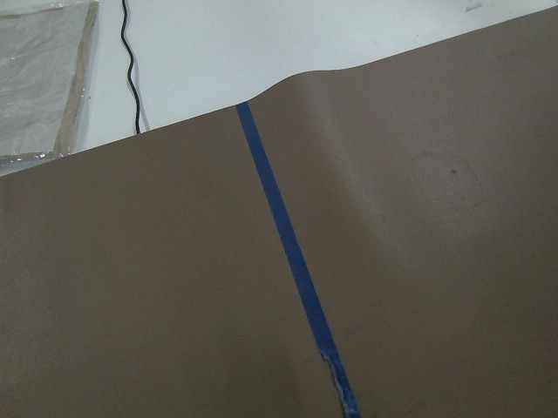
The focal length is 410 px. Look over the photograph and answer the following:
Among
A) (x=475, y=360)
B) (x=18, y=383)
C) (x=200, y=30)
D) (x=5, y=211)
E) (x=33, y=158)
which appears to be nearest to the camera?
(x=475, y=360)

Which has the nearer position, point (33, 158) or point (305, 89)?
point (305, 89)

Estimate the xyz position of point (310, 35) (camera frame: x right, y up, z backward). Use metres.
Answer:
(0.039, 0.220, -0.505)

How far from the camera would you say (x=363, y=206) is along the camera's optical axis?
27.2 centimetres

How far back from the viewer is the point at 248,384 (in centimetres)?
22.9

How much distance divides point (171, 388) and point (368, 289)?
0.129 metres

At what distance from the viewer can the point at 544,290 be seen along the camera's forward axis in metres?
0.234

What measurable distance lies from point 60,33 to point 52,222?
382mm

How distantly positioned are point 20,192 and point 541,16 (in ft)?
1.453

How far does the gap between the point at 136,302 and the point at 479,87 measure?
29.1cm

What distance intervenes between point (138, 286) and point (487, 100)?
0.925ft

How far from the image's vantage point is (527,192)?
263mm

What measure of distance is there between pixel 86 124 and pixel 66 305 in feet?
0.923

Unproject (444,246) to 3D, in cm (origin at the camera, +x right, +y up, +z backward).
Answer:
(10.3, -2.2, -25.3)

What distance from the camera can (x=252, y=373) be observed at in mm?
232

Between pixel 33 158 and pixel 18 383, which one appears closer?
pixel 18 383

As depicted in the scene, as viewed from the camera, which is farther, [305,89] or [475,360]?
[305,89]

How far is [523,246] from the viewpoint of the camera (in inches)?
9.72

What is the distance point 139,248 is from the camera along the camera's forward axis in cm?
27.8

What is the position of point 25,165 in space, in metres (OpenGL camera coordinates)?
(-0.279, 0.050, -0.444)

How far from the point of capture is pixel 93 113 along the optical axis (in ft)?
1.583

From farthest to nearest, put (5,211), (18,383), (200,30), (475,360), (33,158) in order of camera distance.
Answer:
1. (200,30)
2. (33,158)
3. (5,211)
4. (18,383)
5. (475,360)

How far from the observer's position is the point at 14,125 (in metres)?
0.473
